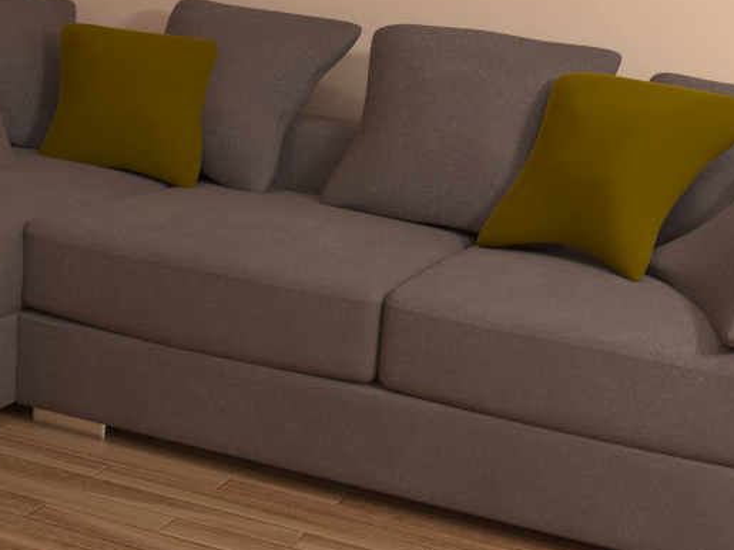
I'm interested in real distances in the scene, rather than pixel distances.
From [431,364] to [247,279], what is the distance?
494 mm

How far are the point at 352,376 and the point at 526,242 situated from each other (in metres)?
0.65

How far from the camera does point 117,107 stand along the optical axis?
3920 millimetres

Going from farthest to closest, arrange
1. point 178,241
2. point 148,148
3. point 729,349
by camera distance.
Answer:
1. point 148,148
2. point 178,241
3. point 729,349

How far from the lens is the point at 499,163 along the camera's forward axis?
11.5 feet

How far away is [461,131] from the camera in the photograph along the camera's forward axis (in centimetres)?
354

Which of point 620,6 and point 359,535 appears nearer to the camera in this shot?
point 359,535

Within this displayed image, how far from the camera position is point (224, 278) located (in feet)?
10.1

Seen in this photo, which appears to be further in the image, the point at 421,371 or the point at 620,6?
the point at 620,6

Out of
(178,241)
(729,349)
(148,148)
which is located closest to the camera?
(729,349)

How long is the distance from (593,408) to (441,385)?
1.17 ft

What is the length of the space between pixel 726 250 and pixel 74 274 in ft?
5.26

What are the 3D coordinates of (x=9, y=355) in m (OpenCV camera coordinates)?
(-0.93, 0.21, 3.34)

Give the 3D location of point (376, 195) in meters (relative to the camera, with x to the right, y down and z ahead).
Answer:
(0.03, -0.23, 3.66)

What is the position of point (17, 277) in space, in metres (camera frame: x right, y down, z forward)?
(-0.89, 0.00, 3.29)

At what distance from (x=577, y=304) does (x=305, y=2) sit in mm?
1975

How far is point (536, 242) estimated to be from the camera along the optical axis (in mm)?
3323

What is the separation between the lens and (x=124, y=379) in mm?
3246

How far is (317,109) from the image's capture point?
14.7 feet

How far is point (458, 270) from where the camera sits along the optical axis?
3.13m

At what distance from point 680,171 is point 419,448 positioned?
3.10 feet

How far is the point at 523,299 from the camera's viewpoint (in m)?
2.90

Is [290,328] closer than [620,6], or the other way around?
[290,328]
